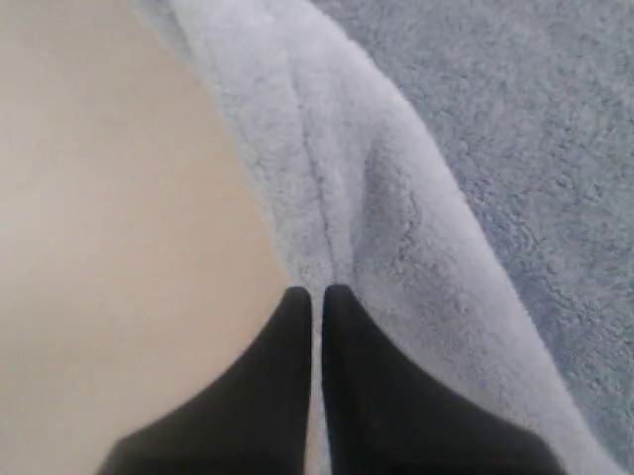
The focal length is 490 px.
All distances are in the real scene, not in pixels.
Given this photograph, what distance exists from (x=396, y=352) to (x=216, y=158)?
0.365 feet

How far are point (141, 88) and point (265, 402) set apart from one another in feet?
0.473

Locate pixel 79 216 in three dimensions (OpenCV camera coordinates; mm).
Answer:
(-111, 0, 233)

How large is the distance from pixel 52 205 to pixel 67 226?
1.2 centimetres

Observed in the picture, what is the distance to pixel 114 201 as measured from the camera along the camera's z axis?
215mm

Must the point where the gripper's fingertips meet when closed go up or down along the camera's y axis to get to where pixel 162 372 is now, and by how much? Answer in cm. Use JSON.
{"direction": "down", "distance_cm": 4.9}

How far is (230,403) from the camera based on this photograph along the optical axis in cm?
6.7

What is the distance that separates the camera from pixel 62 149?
218mm

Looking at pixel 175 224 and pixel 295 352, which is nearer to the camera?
pixel 295 352

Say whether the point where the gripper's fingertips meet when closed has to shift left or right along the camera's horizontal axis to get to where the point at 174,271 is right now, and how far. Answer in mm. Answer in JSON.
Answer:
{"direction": "left", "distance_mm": 63}

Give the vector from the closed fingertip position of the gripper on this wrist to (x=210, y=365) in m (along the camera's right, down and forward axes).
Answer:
(-0.051, 0.039, 0.111)

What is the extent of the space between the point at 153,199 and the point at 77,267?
0.083 metres

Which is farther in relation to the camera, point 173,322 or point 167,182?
point 173,322

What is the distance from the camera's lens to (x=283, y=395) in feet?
0.227

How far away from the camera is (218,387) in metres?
0.072

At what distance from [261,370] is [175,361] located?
0.603ft

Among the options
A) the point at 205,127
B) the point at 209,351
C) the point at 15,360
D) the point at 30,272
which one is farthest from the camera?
the point at 15,360

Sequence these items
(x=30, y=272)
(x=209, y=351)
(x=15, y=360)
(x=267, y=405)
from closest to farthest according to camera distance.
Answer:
(x=267, y=405) → (x=209, y=351) → (x=30, y=272) → (x=15, y=360)

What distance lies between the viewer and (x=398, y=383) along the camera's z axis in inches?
2.89

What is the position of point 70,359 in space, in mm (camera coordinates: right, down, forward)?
(-149, 88, 301)

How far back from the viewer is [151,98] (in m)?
0.178

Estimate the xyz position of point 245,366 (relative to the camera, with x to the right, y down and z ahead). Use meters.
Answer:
(-0.011, 0.024, 0.079)

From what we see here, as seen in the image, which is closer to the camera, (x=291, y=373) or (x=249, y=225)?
(x=291, y=373)

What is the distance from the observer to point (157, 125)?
0.598 ft

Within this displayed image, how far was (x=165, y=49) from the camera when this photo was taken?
16.5cm

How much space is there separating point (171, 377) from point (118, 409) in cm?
7.1

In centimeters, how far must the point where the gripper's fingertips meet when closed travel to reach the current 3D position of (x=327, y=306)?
2.0
